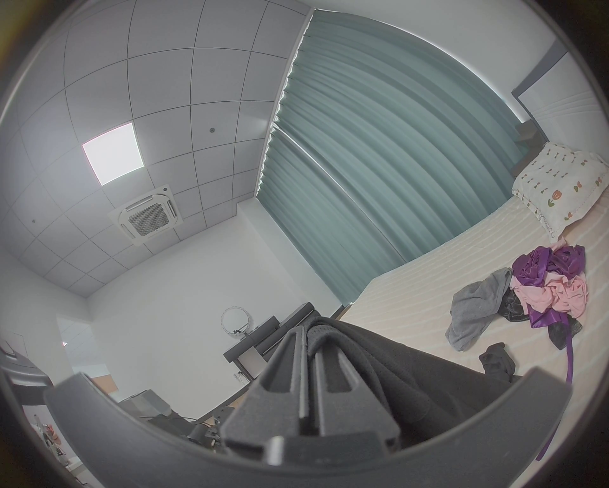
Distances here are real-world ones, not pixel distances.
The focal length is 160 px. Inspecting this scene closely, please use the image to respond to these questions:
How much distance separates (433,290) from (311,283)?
94.43 inches

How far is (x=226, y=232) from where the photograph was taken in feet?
10.457

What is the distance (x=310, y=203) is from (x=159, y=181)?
211.8 cm

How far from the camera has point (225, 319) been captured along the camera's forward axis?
8.241 ft

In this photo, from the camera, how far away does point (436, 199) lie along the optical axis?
1196mm

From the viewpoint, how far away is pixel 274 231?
3216 mm

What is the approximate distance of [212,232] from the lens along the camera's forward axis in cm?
309.6

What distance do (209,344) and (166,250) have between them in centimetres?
193.7

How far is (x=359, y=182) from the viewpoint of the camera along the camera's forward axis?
1.688 metres

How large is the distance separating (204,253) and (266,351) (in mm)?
2096

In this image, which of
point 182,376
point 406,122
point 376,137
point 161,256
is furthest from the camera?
point 161,256

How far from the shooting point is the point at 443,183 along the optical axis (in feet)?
3.585

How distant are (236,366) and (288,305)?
140.1 centimetres

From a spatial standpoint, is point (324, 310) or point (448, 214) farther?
point (324, 310)

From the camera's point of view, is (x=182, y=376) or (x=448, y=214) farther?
(x=182, y=376)

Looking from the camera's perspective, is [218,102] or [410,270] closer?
[410,270]

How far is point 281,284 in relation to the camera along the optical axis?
3071 mm

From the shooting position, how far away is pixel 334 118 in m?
1.485

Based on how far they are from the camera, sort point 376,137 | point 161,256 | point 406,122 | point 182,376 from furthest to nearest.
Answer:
1. point 161,256
2. point 182,376
3. point 376,137
4. point 406,122

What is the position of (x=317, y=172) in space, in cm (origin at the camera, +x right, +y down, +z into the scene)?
(17.3, -93.1, 201.5)

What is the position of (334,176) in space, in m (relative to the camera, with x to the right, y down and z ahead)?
(0.371, -0.810, 1.874)

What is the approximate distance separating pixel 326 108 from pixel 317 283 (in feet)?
8.889

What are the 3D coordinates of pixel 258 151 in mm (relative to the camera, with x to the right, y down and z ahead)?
(-752, -1522, 2416)
